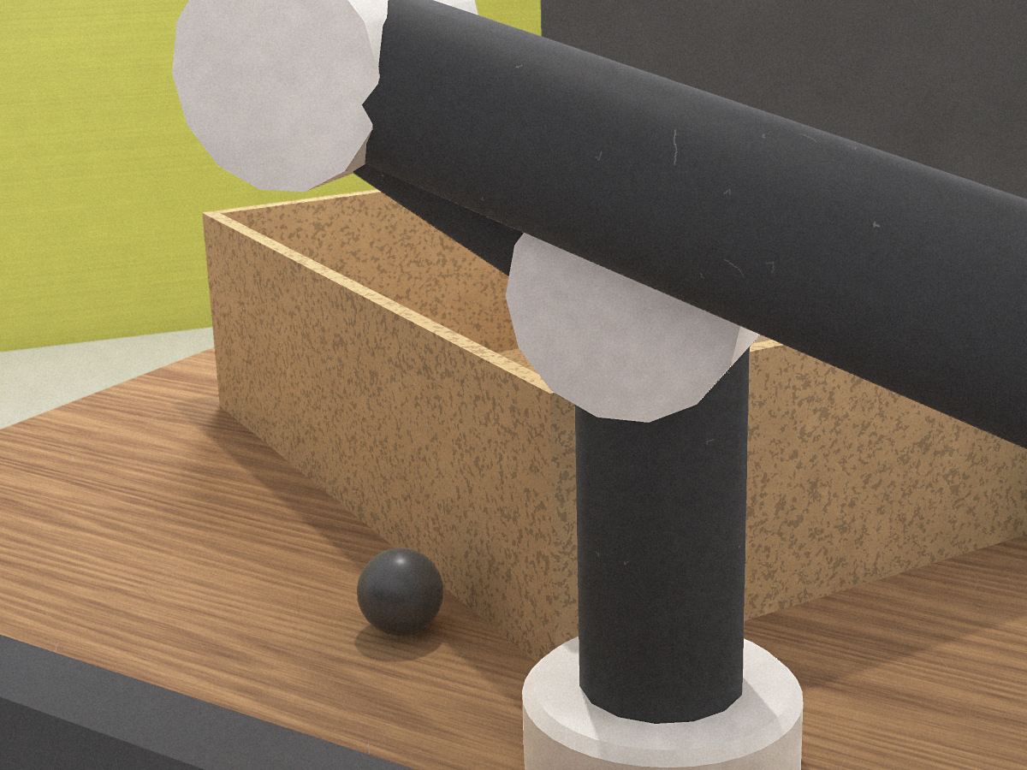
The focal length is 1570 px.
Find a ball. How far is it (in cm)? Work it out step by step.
Location: (400, 591)
Edges: (400, 547), (400, 635)
Size in the image = 635 - 547 = 88 px
Actual size ≈ 3.6 cm
Depth = focal length * actual size / size in the image = 1570 * 3.6 / 88 = 64.2 cm
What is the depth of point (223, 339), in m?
0.929
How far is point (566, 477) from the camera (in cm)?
60.3
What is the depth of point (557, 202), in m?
0.444
